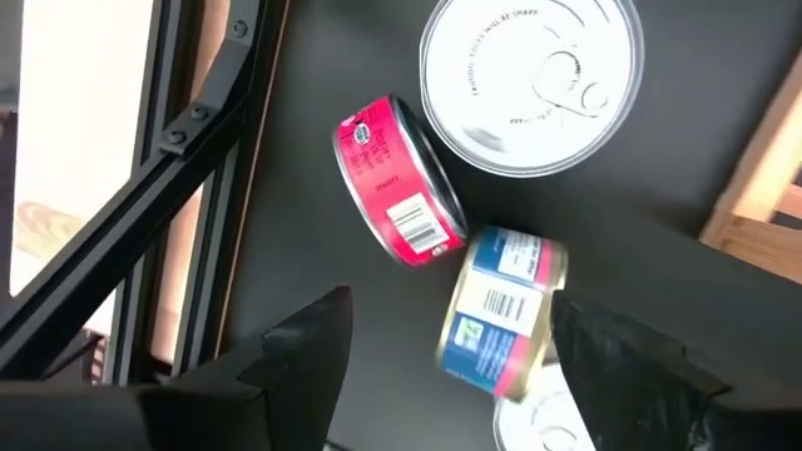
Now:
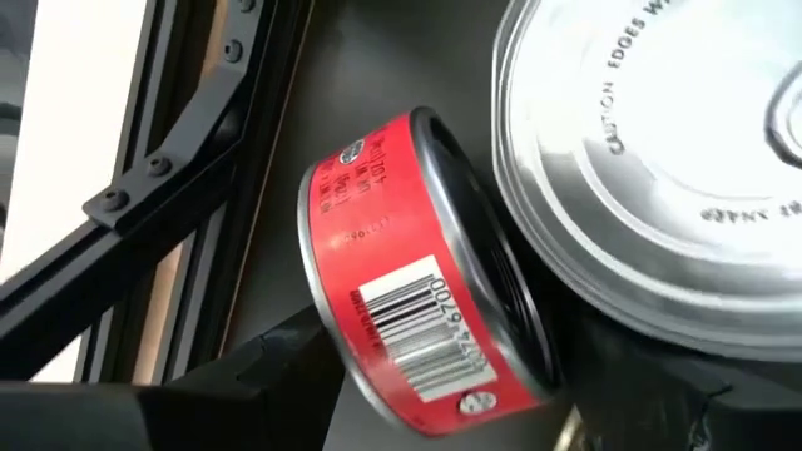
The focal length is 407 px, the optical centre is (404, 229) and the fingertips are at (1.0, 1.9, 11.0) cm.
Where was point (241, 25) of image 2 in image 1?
[244, 9]
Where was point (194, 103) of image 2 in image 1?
[214, 67]
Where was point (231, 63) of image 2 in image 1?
[239, 37]
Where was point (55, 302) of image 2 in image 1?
[148, 213]
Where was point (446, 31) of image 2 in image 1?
[385, 15]
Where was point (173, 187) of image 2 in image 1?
[211, 127]
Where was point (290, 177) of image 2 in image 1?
[282, 118]
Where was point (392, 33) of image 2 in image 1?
[348, 13]
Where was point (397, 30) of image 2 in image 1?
[352, 12]
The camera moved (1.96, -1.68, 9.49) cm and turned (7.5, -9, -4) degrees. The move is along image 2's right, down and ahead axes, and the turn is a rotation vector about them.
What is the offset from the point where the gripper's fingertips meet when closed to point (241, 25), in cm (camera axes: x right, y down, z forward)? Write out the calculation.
In image 1: (244, 9)
Lens distortion: small
With the camera's turn undone = (244, 9) rotated by (-7.5, 9, 4) degrees = (333, 74)
Disparity in x = 333 - 241 = 92 px
Pixels from centre = 333 - 404 = -71 px
Depth = (focal length * move right - pixels from centre * move ahead) / disparity = (407 * 1.96 - (-71) * 9.49) / 92 = (797.72 - (-673.79)) / 92 = 1471.51 / 92 = 16.0 cm
Right of the camera = (x - centre x) * depth / focal length = (241 - 404) * 16.0 / 407 = -6.4 cm
Down from the camera = (y - centre y) * depth / focal length = (25 - 229) * 16.0 / 407 = -8.0 cm
From the fingertips = (right, down, depth) - fingertips = (-6.4, -8.0, 16.0) - (1.0, 1.9, 11.0) = (-7.4, -9.9, 5.0) cm
Between the fingers? no
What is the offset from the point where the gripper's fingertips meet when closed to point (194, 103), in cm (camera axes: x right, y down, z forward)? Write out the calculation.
In image 1: (214, 67)
Lens distortion: small
With the camera's turn undone = (214, 67) rotated by (-7.5, 9, 4) degrees = (302, 124)
Disparity in x = 302 - 194 = 108 px
Pixels from centre = 302 - 404 = -102 px
Depth = (focal length * move right - pixels from centre * move ahead) / disparity = (407 * 1.96 - (-102) * 9.49) / 108 = (797.72 - (-967.98)) / 108 = 1765.7 / 108 = 16.3 cm
Right of the camera = (x - centre x) * depth / focal length = (194 - 404) * 16.3 / 407 = -8.4 cm
Down from the camera = (y - centre y) * depth / focal length = (103 - 229) * 16.3 / 407 = -5.0 cm
From the fingertips = (right, down, depth) - fingertips = (-8.4, -5.0, 16.3) - (1.0, 1.9, 11.0) = (-9.4, -6.9, 5.3) cm
Between the fingers? no
